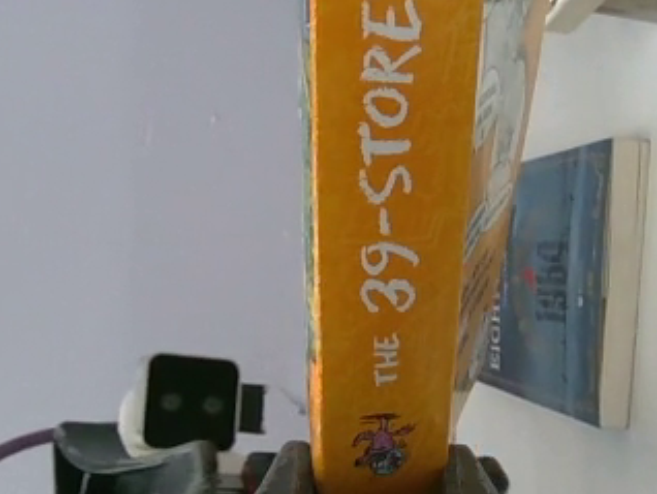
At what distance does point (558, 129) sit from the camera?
50.0 centimetres

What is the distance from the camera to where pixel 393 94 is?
3.95 inches

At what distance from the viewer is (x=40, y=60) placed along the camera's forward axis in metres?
0.728

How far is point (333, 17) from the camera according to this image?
0.314 feet

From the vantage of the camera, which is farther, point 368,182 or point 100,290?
point 100,290

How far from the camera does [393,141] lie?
0.337ft

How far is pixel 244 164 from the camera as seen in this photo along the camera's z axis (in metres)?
0.745

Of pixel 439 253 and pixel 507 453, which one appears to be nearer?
pixel 439 253

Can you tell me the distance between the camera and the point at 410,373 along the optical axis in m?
0.117

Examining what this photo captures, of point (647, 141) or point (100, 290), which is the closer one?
point (647, 141)

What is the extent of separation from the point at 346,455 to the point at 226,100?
660 millimetres

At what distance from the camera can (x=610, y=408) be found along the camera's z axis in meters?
0.393

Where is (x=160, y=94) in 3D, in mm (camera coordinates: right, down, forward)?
(-144, -130, 743)

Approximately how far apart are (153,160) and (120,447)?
0.472 metres

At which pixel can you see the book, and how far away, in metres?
[379,160], 0.103 metres

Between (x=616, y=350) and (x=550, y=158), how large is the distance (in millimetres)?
123

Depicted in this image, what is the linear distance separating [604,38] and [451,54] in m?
0.387

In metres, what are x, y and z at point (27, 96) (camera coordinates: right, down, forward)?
(-0.248, -0.123, 0.720)
